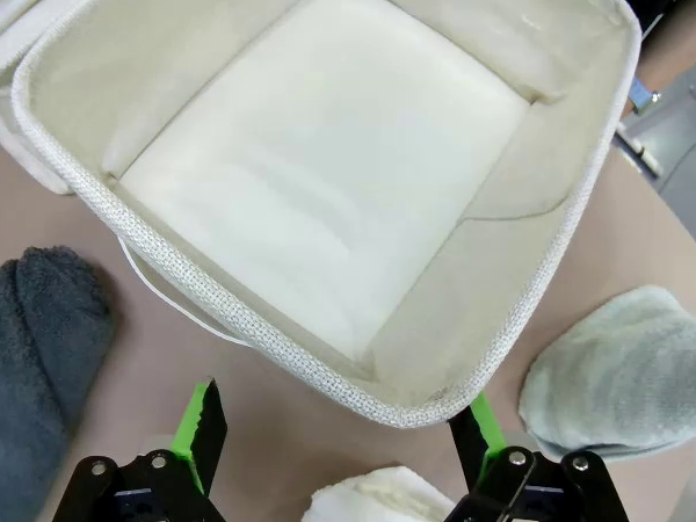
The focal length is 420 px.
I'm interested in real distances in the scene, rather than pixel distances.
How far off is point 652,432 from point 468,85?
269mm

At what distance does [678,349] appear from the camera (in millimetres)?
143

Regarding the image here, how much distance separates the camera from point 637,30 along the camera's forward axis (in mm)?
182

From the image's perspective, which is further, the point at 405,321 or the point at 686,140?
the point at 686,140

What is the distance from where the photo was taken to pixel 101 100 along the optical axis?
18.4cm

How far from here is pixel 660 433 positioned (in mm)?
138

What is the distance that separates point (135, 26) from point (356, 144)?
0.525 ft

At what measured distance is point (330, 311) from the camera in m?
0.25

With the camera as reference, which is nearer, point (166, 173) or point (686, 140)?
point (166, 173)

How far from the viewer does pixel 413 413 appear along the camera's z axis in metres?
0.12

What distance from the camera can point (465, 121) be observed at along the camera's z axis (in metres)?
0.29

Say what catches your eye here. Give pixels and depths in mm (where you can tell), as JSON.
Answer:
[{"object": "white towel", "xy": [375, 495]}, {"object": "dark grey towel", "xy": [35, 371], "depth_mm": 162}, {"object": "pale teal towel", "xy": [625, 371], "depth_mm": 171}]

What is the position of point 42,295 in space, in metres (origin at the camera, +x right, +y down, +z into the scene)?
(-0.154, 0.017, 0.173)

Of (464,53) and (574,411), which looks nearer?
(574,411)

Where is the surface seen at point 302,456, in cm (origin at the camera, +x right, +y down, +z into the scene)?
(-2.7, 11.8, 23.5)

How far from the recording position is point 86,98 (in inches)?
6.78

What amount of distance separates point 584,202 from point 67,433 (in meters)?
0.27

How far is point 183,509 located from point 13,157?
29.5 centimetres
